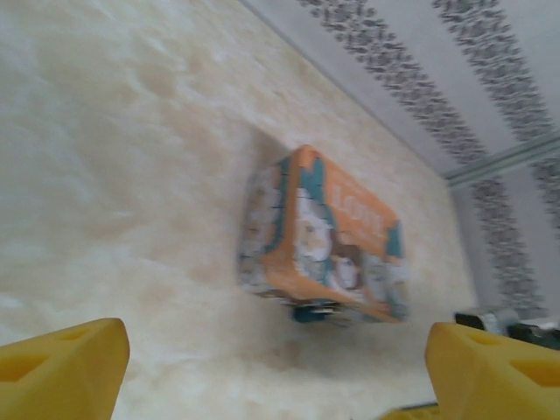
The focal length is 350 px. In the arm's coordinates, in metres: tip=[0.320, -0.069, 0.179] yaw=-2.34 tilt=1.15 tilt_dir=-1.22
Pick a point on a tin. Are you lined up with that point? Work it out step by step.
Tin: at (337, 229)
Where the gripper would land if it went straight down: (72, 370)
Offset right in the picture ≈ 0.162 m
Offset up in the picture ≈ 0.121 m
Picture right, in the arm's axes = (cos(yaw), sin(yaw)) = (cos(-2.34), sin(-2.34)) = (-0.696, -0.718)
Picture up, in the arm's axes = (-sin(yaw), cos(yaw)) = (0.718, -0.696)
Move = offset right × picture right + offset up × picture up = 0.162 × (-0.696, -0.718) + 0.121 × (0.718, -0.696) = (-0.026, -0.201) m
New position = tip + move = (0.320, -0.069) + (-0.026, -0.201) = (0.294, -0.270) m
Length of the move = √((-0.026)² + (-0.201)²) = 0.203 m
Lined up (within 0.02 m)? 0.203 ≥ 0.02, so no
